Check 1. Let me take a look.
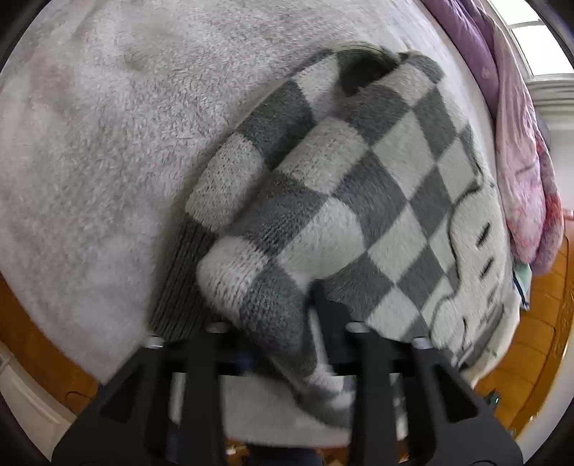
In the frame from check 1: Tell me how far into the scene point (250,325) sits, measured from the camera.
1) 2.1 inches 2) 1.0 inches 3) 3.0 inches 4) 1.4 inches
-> 3
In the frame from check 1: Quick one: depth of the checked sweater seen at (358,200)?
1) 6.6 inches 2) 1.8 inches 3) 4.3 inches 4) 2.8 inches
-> 3
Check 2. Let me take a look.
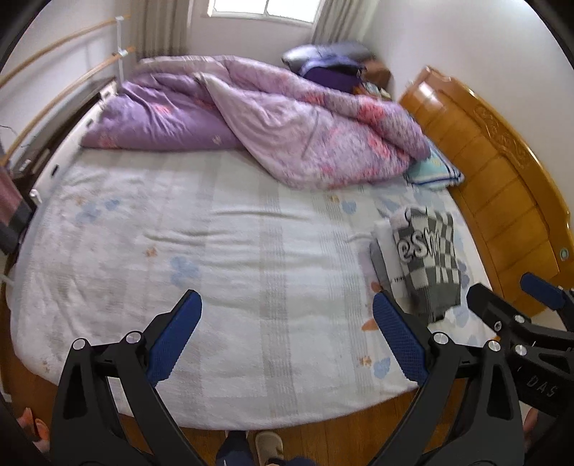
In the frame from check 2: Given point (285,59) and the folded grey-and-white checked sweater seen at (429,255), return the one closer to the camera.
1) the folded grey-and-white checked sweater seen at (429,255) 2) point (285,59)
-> 1
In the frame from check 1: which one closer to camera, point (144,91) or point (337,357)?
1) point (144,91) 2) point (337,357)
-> 2
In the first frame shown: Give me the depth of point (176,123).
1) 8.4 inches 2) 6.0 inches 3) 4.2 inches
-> 3
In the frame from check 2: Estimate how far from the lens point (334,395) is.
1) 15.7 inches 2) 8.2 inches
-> 1
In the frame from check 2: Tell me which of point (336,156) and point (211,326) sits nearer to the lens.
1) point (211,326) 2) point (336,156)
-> 1
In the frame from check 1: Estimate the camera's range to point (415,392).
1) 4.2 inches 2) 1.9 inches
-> 2
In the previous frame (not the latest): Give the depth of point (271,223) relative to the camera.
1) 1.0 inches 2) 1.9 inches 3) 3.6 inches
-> 3
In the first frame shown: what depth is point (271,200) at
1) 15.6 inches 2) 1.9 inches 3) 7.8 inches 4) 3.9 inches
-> 4
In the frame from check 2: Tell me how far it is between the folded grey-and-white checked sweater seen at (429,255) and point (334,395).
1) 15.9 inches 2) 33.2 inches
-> 1
